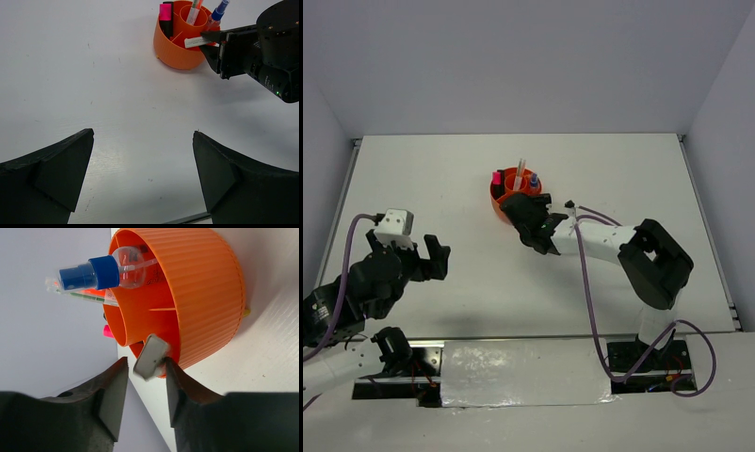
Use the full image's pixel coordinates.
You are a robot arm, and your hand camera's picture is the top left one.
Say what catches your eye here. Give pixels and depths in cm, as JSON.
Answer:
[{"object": "pink-black highlighter", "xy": [164, 13], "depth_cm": 38.9}, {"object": "thin pen", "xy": [193, 10], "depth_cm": 38.7}]

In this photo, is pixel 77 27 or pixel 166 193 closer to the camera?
pixel 166 193

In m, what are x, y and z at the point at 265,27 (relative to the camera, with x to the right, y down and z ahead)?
(0.124, -0.091, 0.194)

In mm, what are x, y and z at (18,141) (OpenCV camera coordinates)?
(-260, 55, 361)

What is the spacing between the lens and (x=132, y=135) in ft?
1.307

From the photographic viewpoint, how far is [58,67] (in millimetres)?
426

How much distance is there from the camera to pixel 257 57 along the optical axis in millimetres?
263

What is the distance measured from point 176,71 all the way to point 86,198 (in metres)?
0.350

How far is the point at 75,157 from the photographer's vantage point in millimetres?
114

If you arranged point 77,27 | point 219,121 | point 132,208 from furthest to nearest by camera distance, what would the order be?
point 77,27 > point 219,121 > point 132,208

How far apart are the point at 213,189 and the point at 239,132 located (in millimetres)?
383

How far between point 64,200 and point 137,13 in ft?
1.748

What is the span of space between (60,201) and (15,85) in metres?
0.404

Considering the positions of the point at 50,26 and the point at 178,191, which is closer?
the point at 178,191

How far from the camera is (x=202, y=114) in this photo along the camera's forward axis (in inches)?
17.36

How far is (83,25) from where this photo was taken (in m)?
0.476

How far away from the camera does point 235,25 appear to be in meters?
0.559

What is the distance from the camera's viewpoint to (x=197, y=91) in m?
0.460
